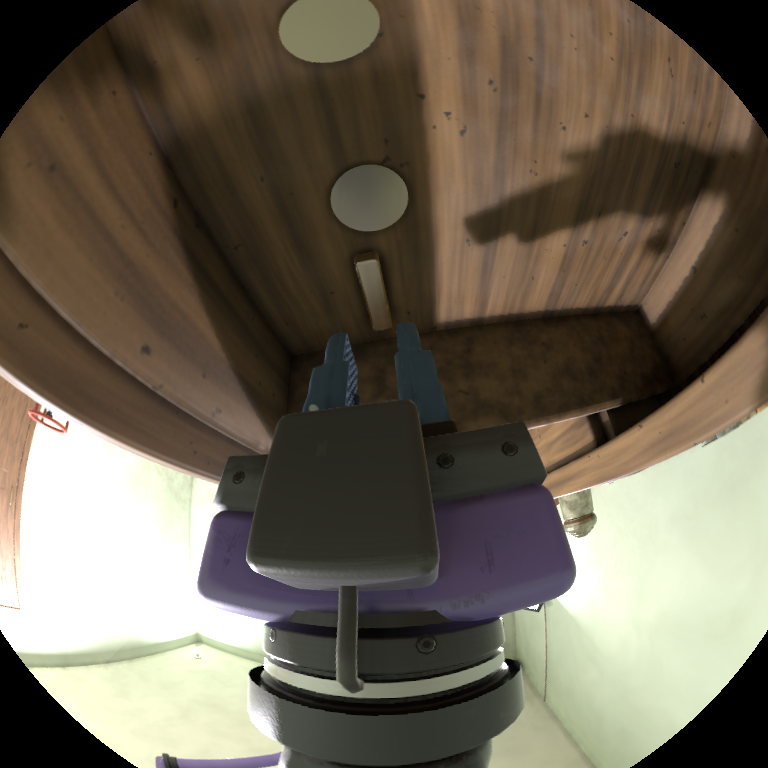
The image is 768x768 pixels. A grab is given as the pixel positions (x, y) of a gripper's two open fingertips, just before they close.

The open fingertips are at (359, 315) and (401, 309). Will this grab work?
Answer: Yes

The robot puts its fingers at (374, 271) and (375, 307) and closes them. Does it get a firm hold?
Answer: No

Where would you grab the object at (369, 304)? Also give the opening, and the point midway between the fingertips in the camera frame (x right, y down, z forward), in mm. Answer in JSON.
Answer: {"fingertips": [[351, 294], [398, 286]], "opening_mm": 40, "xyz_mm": [-8, -78, 220]}

